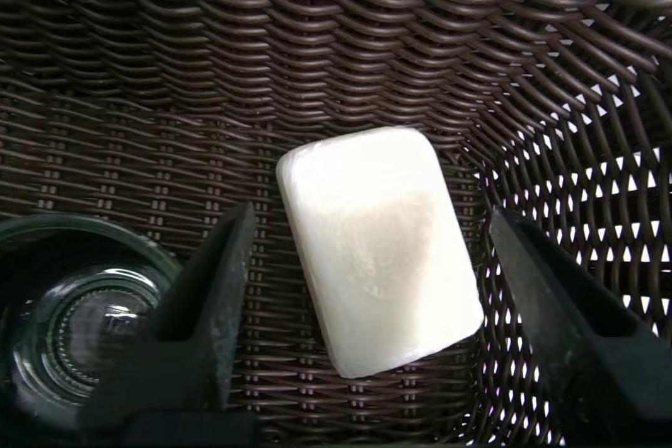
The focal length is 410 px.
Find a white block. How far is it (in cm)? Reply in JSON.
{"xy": [378, 252], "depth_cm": 15.6}
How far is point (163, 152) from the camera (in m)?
0.172
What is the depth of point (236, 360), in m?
0.167
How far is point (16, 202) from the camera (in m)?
0.157
